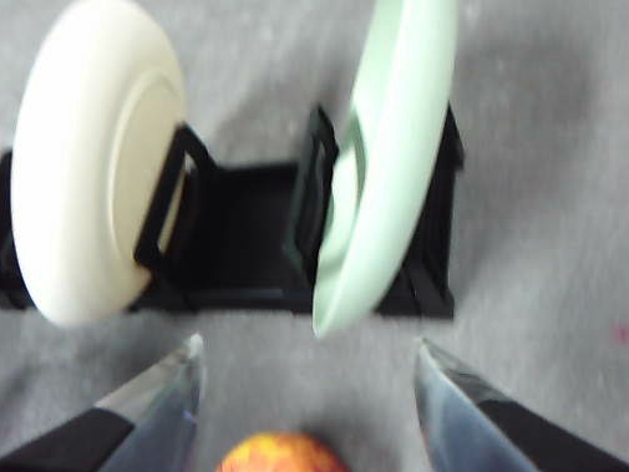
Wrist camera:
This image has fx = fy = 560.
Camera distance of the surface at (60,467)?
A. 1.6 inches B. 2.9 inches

B.

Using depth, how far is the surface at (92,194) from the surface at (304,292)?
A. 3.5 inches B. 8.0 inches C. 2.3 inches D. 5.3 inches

D.

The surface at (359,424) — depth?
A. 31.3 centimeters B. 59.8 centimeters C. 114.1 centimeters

A.

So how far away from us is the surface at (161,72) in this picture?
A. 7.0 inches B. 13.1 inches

B.

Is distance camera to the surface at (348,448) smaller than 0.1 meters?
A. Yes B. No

B.

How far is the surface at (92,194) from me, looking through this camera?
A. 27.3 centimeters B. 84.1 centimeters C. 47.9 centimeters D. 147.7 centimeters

A.

